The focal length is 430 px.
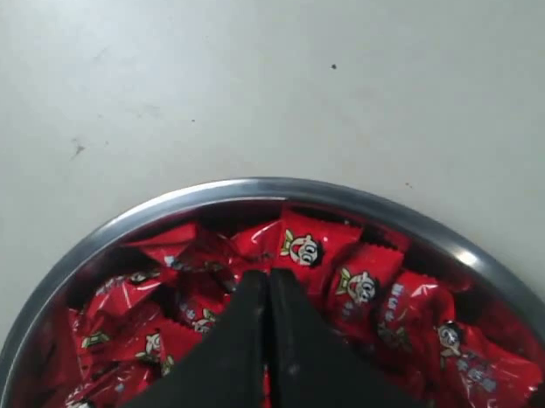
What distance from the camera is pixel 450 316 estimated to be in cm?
16.1

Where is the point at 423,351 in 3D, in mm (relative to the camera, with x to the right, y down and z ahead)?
(54, 53, 159)

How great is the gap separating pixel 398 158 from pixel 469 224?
0.037 meters

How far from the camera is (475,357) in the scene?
0.153 metres

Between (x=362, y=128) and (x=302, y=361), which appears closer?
(x=302, y=361)

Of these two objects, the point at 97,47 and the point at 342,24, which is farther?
the point at 97,47

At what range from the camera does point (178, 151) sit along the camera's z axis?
0.632 feet

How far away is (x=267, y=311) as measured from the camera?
0.319ft

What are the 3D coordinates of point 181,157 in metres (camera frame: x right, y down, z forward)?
(-0.041, -0.021, 0.193)

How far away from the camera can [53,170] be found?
20.6cm

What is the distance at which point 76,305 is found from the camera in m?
0.177

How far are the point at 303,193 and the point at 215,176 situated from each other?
57 mm

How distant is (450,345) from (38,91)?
209 mm

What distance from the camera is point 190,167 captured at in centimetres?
19.2

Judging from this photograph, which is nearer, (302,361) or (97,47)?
(302,361)

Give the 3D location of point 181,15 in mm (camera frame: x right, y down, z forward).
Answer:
(-40, -84, 189)

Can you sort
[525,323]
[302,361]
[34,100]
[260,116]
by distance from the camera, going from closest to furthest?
[302,361] < [525,323] < [260,116] < [34,100]

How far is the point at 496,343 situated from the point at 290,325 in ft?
0.342

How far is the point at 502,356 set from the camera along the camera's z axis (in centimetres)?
15.1

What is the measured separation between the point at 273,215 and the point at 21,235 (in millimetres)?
131

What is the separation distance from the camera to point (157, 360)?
17.2 cm

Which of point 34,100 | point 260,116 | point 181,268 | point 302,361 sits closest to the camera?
point 302,361

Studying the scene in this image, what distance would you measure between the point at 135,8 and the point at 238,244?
118 millimetres
